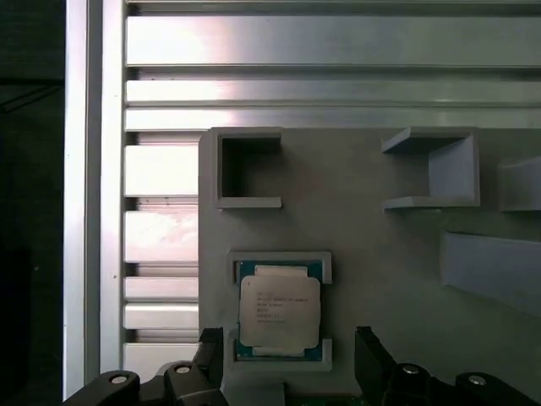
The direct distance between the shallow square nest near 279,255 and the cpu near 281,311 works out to 30 mm.
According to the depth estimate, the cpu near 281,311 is 180 mm from the camera.
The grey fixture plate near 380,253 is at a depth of 196 mm.
